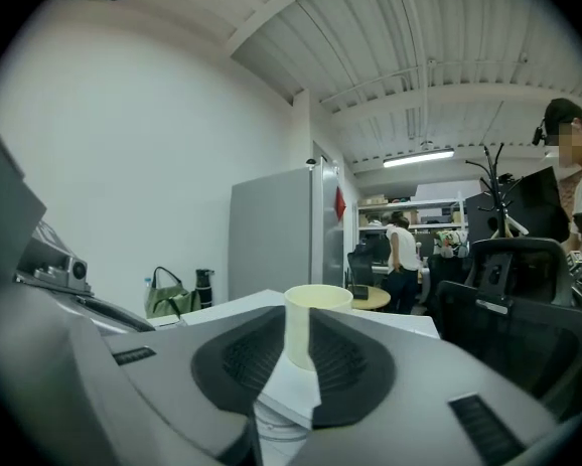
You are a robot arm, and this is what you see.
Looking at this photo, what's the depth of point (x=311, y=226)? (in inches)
Somewhere near 23.7 in.
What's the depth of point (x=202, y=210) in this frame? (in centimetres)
I'd estimate 82.1 cm.
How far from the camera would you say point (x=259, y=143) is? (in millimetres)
1138 mm or so.
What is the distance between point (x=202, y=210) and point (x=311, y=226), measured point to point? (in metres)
I'd say 0.644 m.
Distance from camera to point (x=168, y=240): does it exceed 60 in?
No.
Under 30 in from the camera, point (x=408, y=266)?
No.
